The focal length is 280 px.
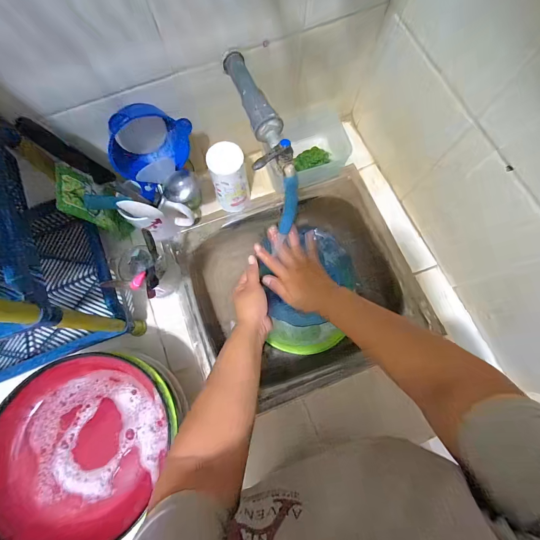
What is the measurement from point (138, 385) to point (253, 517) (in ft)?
0.78

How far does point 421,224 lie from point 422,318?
0.18 metres

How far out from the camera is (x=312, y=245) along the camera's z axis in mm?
523

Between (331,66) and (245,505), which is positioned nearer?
(245,505)

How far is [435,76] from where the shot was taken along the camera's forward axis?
40.7 centimetres

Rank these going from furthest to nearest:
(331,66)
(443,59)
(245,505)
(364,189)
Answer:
(364,189) → (331,66) → (443,59) → (245,505)

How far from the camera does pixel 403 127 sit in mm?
517

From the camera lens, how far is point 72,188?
409 mm

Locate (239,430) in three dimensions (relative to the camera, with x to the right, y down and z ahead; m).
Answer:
(-0.035, 0.188, 0.333)

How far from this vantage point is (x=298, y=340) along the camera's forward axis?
0.59m

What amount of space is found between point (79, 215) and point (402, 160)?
1.874ft

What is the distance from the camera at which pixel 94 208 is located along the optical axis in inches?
17.56

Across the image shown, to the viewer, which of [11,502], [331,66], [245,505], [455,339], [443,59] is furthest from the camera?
[455,339]

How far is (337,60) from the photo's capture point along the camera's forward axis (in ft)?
1.54

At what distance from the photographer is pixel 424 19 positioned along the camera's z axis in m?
0.39

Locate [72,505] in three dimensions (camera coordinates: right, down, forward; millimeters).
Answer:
(-244, 290, 350)

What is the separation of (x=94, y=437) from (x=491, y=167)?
64.2 centimetres

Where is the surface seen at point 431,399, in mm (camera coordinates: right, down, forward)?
(184, 147, 323)

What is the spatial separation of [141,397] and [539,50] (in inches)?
24.65

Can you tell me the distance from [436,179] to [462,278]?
0.19 meters

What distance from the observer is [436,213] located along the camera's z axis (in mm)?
514

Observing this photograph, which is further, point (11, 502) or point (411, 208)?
point (411, 208)
